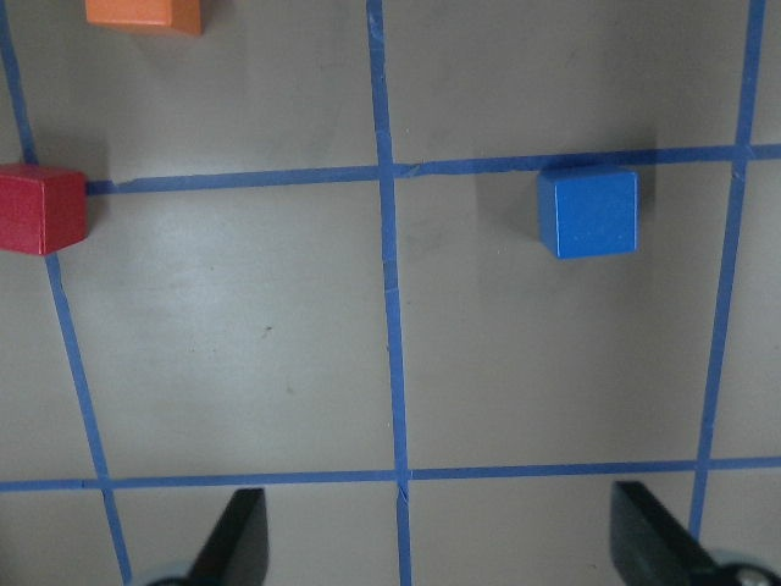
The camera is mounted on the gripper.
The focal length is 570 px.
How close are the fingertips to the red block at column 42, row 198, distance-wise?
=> About 32 cm.
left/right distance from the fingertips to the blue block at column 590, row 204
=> Right: 10 cm.
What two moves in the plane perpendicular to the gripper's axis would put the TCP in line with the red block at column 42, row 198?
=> Left: 23 cm and up: 10 cm.
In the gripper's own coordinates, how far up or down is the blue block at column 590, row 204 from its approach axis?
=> Up: 9 cm.
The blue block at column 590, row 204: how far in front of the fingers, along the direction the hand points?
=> About 19 cm.
